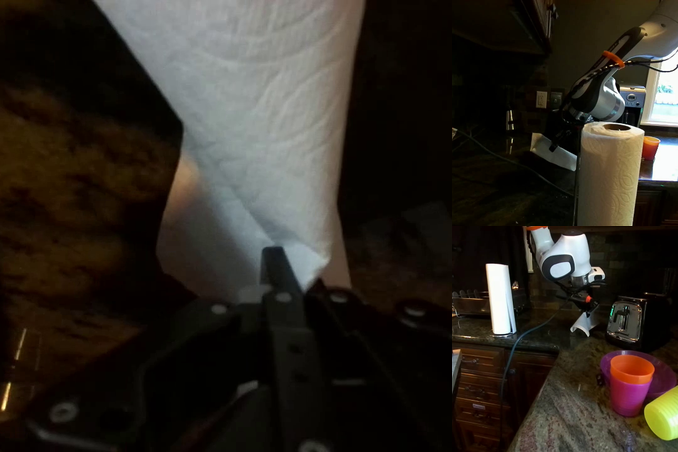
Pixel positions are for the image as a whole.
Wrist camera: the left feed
Depth-wise, of the napkin at (271, 107) and the spot at (83, 127), the nearer is the napkin at (271, 107).
The camera's distance to the spot at (174, 138) comes out to 208 millimeters.
Measured from the camera, the spot at (388, 228) sits behind the spot at (291, 122) by 126 millimeters.
The distance from the camera to the spot at (129, 332) is 330 millimeters.
The spot at (316, 105) has a depth from the camera of 152 millimeters.
The z-distance from the camera to the spot at (192, 425) is 112 millimeters.
Measured in 3D, the distance from the spot at (83, 127) to the spot at (129, 332) is 180 millimeters.
